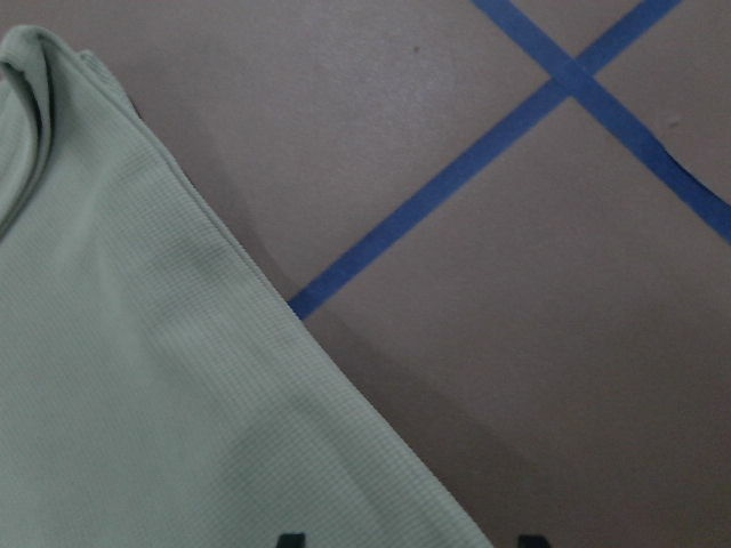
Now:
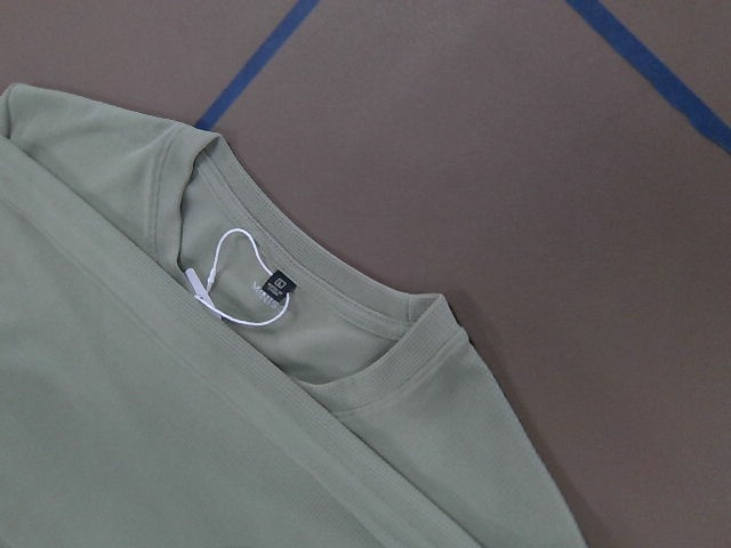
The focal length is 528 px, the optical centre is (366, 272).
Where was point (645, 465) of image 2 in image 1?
out of view
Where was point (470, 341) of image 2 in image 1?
out of view
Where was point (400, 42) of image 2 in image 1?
[520, 319]
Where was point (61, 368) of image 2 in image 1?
out of view
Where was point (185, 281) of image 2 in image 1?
out of view
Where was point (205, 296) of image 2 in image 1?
out of view
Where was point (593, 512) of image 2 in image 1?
out of view
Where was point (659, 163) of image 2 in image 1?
out of view
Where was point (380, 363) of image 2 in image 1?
out of view
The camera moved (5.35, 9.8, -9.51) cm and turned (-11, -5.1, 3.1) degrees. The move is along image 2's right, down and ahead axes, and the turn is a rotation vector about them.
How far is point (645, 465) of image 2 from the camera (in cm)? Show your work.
Same point in image 1: out of view, so can't triangulate
Depth by eye: about 24.5 cm
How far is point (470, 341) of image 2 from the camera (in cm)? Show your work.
Same point in image 1: out of view, so can't triangulate
Depth by eye: about 27.2 cm
